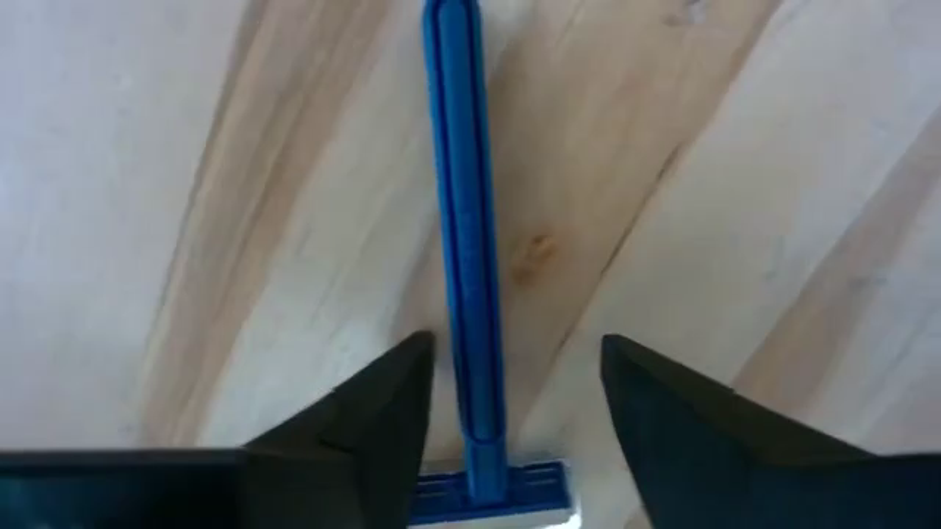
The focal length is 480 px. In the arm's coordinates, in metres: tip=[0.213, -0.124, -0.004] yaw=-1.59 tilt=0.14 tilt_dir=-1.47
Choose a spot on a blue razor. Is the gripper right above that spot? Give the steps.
Blue razor: at (463, 265)
Spot straight below the gripper: (518, 352)
Offset right in the picture ≈ -0.013 m
Offset up in the picture ≈ 0.026 m
Picture right, in the arm's axes = (cos(yaw), sin(yaw)) = (cos(-1.59), sin(-1.59)) = (-0.019, -1.000)
Picture up, in the arm's axes = (-sin(yaw), cos(yaw)) = (1.000, -0.019)
Move = offset right * picture right + offset up * picture up = -0.013 * (-0.019, -1.000) + 0.026 * (1.000, -0.019) = (0.026, 0.013) m
New position = tip + move = (0.213, -0.124) + (0.026, 0.013) = (0.239, -0.111) m
Distance to move = sqrt(0.026^2 + 0.013^2) = 0.029 m
Lined up (within 0.02 m)? 0.029 >= 0.02, so no
